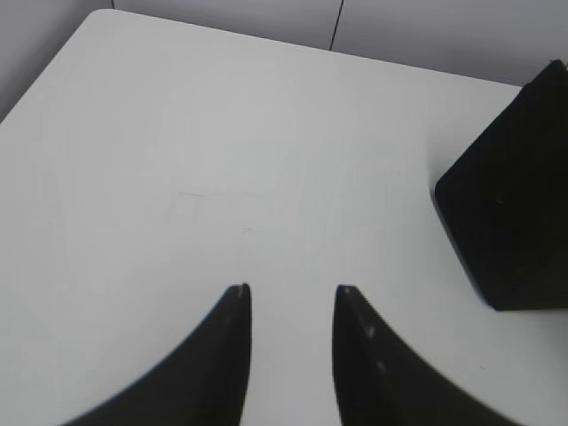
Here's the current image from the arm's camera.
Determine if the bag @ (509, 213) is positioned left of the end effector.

Nope.

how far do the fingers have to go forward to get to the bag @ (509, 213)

The fingertips would come level with the bag @ (509, 213) after a forward move of 23.4 cm.

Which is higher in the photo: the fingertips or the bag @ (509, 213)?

In the photo, the bag @ (509, 213) appears higher than the fingertips.

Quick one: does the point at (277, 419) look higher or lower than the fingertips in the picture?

In the picture, the point at (277, 419) appears lower than the fingertips.

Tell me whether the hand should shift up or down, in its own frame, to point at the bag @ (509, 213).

In the tool frame, pointing straight at the bag @ (509, 213) requires the gripper to move down.

